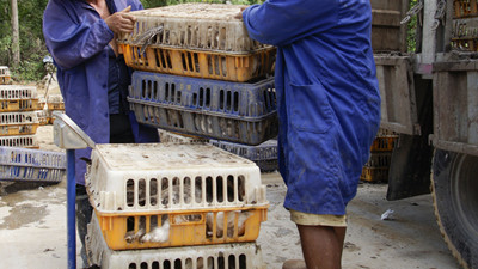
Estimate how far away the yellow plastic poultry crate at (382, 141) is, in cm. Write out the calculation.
Edge pixels: (371, 151), (397, 136)
Physical size: about 32.8 cm
Apparent size = sqrt((397 - 371)^2 + (151 - 136)^2) = 30 px
Focal length: about 540 px
Distance = focal length * physical size / apparent size = 540 * 32.8 / 30 = 590.4 cm
